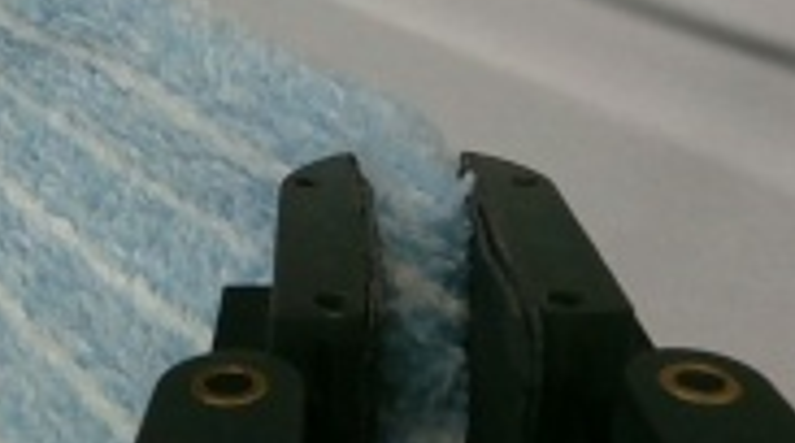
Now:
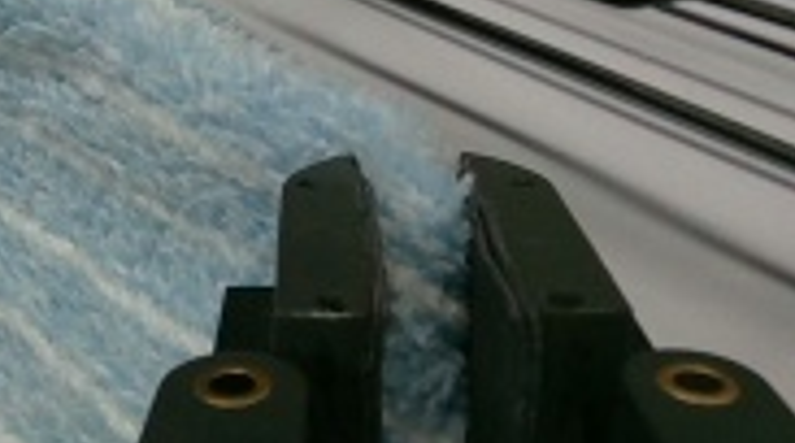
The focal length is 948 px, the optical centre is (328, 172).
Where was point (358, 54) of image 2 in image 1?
out of view
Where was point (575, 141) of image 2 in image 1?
out of view
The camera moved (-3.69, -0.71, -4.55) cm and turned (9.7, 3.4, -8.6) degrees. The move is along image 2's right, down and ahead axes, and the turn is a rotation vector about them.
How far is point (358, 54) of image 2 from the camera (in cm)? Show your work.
In image 1: out of view, so can't triangulate
Depth ≈ 25.9 cm
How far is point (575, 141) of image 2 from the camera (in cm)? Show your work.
In image 1: out of view, so can't triangulate
Depth ≈ 22.1 cm
